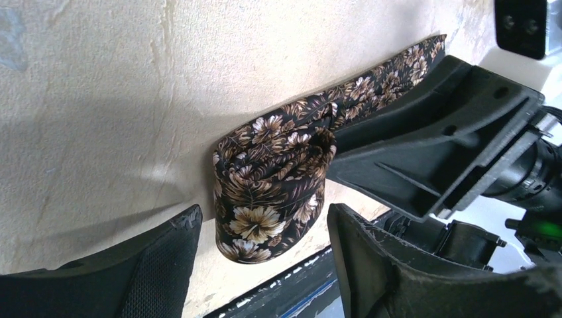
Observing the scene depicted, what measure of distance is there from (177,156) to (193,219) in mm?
33

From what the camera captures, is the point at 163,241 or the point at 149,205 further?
the point at 149,205

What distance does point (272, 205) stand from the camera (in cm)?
13.7

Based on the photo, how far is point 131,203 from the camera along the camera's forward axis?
5.28 inches

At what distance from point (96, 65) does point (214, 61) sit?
0.163 feet

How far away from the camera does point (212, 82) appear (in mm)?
139

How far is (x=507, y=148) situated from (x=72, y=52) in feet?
0.727

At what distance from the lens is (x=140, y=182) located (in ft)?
0.437

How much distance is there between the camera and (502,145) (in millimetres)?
163

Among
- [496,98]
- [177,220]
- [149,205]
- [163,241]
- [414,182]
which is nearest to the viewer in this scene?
[163,241]

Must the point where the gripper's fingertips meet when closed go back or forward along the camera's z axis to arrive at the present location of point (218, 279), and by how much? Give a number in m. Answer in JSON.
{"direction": "forward", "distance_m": 0.059}

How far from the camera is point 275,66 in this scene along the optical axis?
16.5cm

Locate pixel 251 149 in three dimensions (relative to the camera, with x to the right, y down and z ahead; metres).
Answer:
(-0.019, -0.007, 0.163)

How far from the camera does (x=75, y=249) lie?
123 mm

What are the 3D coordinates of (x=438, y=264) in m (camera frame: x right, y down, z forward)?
(0.040, 0.027, 0.074)

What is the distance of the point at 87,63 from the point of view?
100 millimetres

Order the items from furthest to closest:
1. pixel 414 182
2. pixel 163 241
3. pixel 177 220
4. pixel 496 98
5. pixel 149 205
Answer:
pixel 414 182, pixel 496 98, pixel 149 205, pixel 177 220, pixel 163 241

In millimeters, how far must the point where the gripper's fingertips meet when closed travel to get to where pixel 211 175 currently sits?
41

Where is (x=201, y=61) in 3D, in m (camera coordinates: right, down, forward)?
(-0.039, -0.046, 0.131)

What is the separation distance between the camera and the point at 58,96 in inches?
3.86

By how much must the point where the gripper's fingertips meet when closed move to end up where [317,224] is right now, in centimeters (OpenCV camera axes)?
(4.0, 3.8, 13.9)

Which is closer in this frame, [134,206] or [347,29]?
[134,206]

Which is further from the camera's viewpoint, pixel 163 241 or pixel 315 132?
pixel 315 132

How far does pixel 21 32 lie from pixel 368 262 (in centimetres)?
13.0

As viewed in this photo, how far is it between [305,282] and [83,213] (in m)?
0.252

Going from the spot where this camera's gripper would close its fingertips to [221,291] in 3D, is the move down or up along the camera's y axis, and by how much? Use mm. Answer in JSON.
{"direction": "down", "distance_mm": 73}
